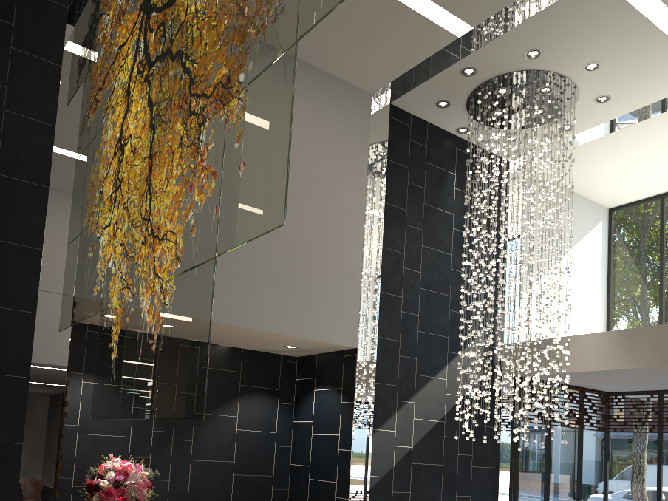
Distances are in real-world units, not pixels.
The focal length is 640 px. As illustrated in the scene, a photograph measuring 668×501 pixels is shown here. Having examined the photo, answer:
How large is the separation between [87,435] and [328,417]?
278cm

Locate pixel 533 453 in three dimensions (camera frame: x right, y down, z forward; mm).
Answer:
(2924, 2920, 8960)

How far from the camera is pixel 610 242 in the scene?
11069 millimetres

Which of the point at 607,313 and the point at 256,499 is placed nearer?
the point at 256,499

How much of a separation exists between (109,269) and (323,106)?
4994 mm

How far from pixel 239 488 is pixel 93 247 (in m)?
4.84

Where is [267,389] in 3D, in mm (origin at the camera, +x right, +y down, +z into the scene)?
(-855, 1764, 8062)

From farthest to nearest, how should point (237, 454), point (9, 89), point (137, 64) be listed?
1. point (237, 454)
2. point (9, 89)
3. point (137, 64)

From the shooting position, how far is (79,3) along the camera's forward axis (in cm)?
506

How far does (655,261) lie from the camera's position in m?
10.4

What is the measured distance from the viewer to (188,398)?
2.23 metres

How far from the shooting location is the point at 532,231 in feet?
25.5

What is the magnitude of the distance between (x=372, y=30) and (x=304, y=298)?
9.35ft

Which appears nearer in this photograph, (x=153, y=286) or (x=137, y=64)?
(x=153, y=286)

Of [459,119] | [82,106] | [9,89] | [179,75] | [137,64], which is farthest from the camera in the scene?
[459,119]

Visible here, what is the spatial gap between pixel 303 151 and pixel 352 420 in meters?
3.09

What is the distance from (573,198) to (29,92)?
806cm

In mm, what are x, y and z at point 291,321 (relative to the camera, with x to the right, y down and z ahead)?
(-464, 771, 6973)

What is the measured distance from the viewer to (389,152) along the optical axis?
839 centimetres

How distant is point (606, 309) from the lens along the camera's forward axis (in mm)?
10747

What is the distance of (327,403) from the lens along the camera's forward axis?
25.1ft

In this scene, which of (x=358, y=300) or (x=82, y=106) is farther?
(x=358, y=300)

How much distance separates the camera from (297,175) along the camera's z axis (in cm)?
745
